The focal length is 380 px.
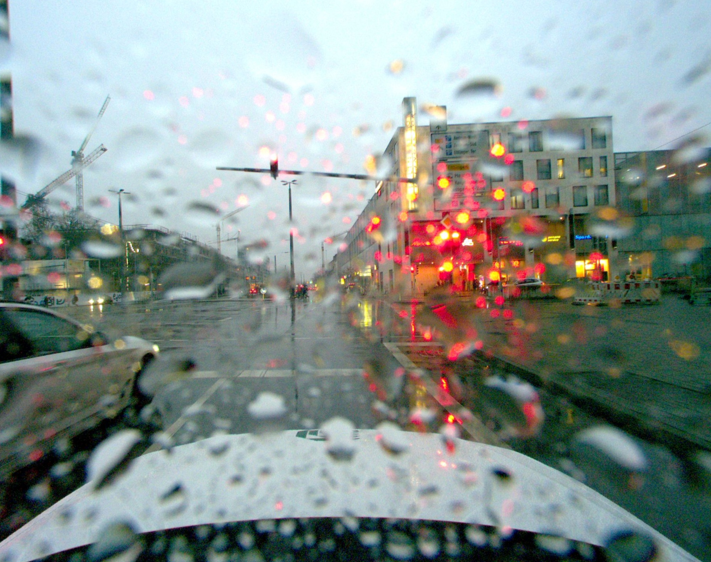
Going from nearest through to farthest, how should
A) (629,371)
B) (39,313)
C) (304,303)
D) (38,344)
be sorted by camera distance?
(38,344) < (39,313) < (629,371) < (304,303)

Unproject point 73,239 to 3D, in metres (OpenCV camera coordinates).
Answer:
(-10.42, -1.51, 13.32)

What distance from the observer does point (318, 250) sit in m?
59.5

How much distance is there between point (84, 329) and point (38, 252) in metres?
12.5

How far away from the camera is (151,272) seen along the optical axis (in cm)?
4740

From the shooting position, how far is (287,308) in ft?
139

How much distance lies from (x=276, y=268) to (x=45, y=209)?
1167 inches

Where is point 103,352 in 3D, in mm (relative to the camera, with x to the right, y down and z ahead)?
(-2623, 734, 3766)

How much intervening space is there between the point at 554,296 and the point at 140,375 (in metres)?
28.1

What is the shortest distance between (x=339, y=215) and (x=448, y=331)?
49.1 m

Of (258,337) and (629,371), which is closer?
(629,371)

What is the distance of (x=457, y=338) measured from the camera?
1076cm

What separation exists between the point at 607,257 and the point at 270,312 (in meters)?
31.5

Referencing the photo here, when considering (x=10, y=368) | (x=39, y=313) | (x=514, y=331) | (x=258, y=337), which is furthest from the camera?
(x=258, y=337)

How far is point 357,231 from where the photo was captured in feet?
196

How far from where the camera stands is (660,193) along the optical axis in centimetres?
5384

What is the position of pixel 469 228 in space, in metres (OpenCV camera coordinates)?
(14.85, -6.86, 52.60)

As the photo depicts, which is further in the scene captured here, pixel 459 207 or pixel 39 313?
pixel 459 207

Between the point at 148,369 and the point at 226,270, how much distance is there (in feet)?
125

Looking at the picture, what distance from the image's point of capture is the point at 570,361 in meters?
6.88

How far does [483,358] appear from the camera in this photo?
795 centimetres

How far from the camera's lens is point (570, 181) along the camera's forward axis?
12954 millimetres

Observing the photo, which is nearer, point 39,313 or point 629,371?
point 39,313
